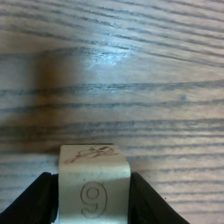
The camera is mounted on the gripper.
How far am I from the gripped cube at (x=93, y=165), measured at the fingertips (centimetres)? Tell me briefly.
The distance separating the gripped cube at (x=93, y=165) from the fingertips is 1.5 cm.
